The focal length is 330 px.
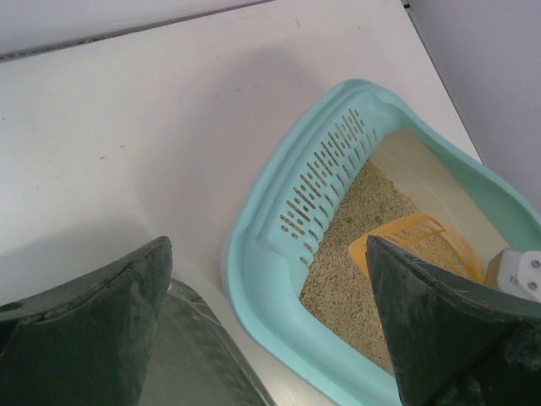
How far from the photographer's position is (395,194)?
1.570 feet

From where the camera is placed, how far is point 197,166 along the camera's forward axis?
1.197 feet

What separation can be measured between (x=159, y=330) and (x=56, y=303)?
0.26 meters

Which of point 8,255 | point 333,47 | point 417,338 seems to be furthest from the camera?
point 333,47

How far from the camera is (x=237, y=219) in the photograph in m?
0.27

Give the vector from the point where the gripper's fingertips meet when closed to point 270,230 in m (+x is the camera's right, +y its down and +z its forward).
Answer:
(0.000, 0.003, 0.119)

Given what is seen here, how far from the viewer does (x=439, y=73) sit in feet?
2.36

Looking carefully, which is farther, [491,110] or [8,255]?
[491,110]

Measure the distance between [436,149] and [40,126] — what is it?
429 millimetres

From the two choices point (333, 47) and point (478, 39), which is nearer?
point (333, 47)

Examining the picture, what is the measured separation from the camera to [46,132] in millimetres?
301

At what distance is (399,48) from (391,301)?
60.0 cm

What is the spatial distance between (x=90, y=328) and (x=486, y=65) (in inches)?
31.84

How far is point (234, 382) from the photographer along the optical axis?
320 millimetres

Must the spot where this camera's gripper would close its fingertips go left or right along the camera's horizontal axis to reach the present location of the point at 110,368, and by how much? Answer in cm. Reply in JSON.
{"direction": "left", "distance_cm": 4.4}

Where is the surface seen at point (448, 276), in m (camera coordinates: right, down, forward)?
(0.052, 0.021, 0.097)

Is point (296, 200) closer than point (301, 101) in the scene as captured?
Yes

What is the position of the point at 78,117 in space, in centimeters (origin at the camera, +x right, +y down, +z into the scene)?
(-18.9, -8.4, 31.6)

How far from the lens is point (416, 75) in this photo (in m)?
0.60

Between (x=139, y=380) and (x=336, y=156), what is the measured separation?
26.2cm

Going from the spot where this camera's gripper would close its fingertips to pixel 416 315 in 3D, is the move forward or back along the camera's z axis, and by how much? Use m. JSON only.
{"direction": "back", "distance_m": 0.050}

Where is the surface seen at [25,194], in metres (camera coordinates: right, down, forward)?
(-0.216, -0.008, 0.284)

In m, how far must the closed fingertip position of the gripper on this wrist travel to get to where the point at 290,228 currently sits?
0.13

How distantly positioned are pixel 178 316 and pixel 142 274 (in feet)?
0.73

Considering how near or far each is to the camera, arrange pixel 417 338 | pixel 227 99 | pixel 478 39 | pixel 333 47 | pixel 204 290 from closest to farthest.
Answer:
pixel 417 338 → pixel 204 290 → pixel 227 99 → pixel 333 47 → pixel 478 39

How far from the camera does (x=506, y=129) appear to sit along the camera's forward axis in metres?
0.68

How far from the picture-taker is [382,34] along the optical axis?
0.57 m
